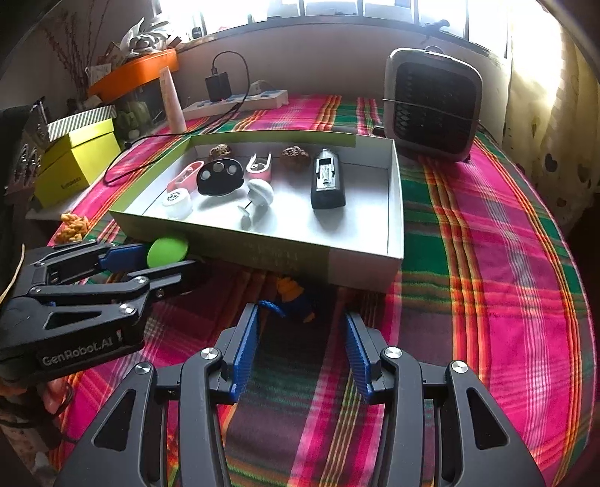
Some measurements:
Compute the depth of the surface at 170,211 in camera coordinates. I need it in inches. It's roughly 7.1 in from the lens.
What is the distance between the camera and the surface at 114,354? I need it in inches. Close to 2.4 in.
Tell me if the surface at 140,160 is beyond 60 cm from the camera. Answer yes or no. no
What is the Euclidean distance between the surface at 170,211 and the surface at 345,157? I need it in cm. roughly 17.7 cm
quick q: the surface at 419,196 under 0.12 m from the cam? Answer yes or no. no
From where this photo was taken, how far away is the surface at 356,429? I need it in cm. Around 8.6 cm.
